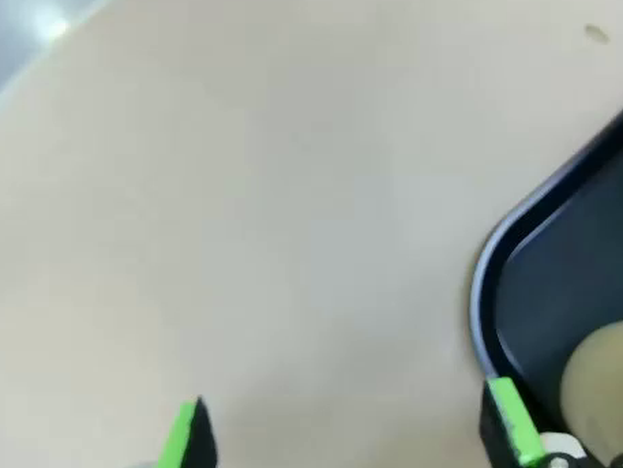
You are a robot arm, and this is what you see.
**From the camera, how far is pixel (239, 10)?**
About 28.4 cm.

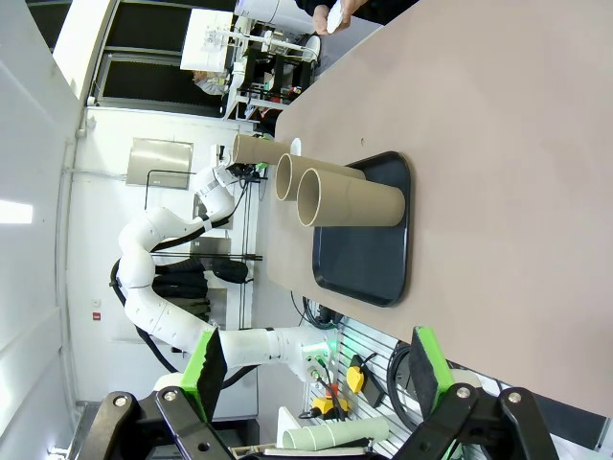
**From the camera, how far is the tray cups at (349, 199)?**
About 49.1 cm.

